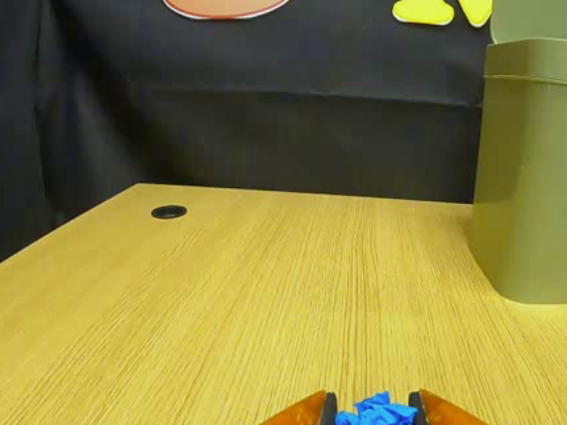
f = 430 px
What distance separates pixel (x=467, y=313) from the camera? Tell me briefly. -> The camera sees pixel (x=467, y=313) at a depth of 333 millimetres.
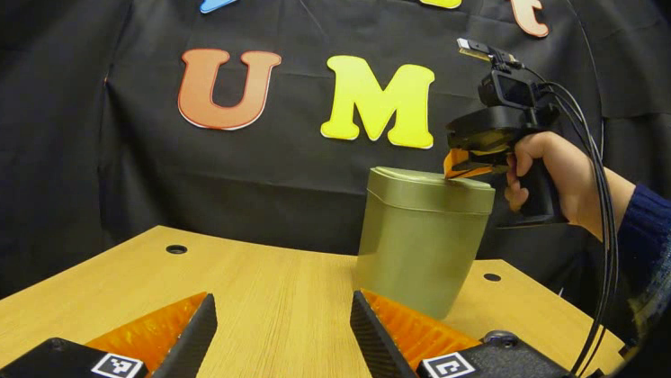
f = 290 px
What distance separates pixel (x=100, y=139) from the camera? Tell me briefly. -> The camera sees pixel (x=100, y=139) at a depth of 633 millimetres.
